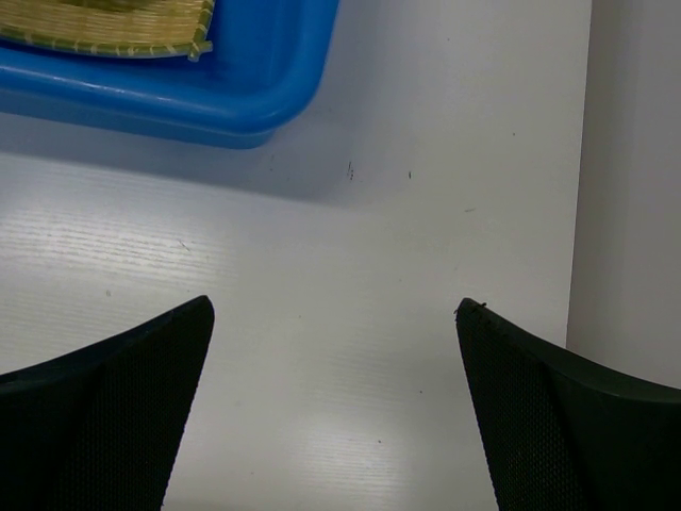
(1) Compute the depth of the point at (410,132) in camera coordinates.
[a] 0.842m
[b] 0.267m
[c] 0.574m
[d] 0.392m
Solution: [d] 0.392m
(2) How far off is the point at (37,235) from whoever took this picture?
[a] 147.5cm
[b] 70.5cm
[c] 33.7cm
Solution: [c] 33.7cm
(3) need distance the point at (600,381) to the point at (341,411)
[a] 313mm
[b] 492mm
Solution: [a] 313mm
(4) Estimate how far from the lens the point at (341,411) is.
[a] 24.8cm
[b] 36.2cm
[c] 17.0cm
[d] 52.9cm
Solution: [b] 36.2cm
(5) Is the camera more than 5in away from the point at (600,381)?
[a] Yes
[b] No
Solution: [b] No
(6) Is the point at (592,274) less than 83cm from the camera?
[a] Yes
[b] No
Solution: [a] Yes
